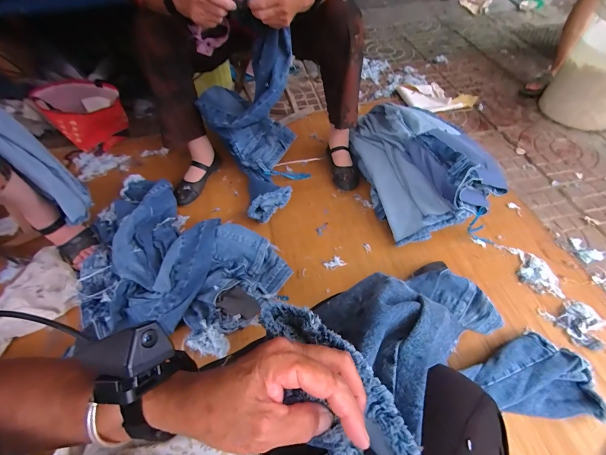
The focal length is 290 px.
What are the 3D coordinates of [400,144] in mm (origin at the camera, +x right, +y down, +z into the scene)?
(284, -243, 837)

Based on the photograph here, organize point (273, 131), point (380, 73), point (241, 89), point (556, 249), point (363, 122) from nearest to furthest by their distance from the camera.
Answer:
point (556, 249) → point (363, 122) → point (273, 131) → point (241, 89) → point (380, 73)

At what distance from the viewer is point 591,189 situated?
94.0cm

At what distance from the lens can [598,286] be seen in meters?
0.718

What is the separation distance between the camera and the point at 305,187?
98.9cm

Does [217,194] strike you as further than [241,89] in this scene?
No

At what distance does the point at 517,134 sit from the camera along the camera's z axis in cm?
113.2

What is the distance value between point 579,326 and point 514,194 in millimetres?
419

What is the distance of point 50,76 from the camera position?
59.59 inches

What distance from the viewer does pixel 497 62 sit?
160.7cm

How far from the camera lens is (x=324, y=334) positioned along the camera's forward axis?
238 mm

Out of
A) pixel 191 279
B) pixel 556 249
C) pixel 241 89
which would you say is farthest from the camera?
pixel 241 89

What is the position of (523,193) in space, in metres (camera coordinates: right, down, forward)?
(0.714, -0.110, 0.927)

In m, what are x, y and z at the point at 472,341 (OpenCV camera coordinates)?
(0.378, 0.255, 0.641)

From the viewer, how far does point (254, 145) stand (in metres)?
1.018

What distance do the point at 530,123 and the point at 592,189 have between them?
38.5 cm

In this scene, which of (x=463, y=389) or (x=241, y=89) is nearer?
(x=463, y=389)

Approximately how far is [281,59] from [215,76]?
0.911m

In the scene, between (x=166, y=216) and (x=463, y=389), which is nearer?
(x=463, y=389)

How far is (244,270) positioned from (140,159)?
872 mm

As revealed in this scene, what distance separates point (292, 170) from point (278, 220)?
0.806 feet

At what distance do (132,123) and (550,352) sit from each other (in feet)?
5.774

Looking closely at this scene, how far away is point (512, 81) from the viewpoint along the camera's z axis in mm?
1525
